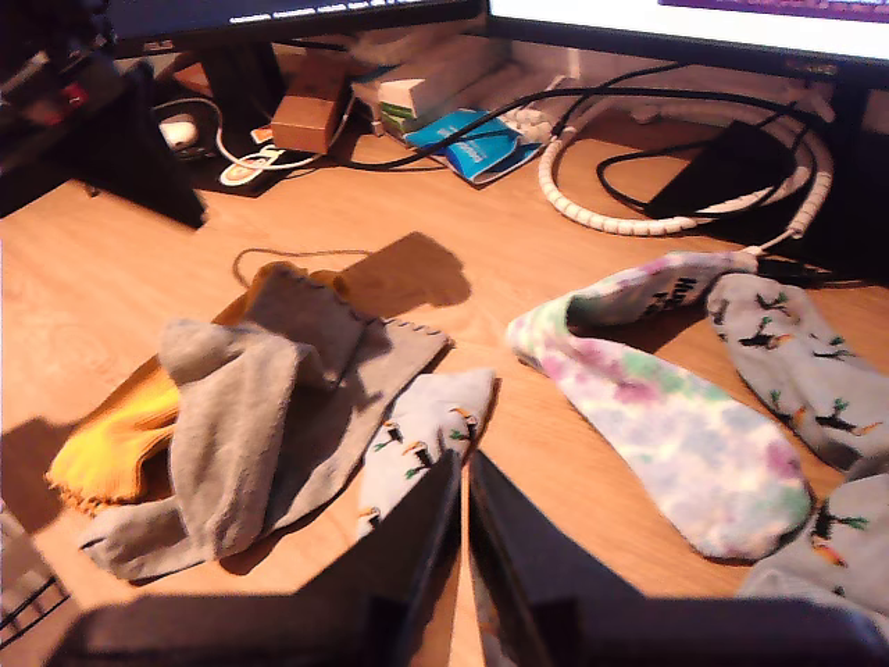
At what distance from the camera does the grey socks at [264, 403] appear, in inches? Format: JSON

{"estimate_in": 13.5}

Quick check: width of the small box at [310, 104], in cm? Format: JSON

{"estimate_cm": 6.5}

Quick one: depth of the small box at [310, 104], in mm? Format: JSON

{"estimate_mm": 641}

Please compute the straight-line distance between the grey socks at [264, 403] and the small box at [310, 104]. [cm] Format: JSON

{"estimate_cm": 40.6}

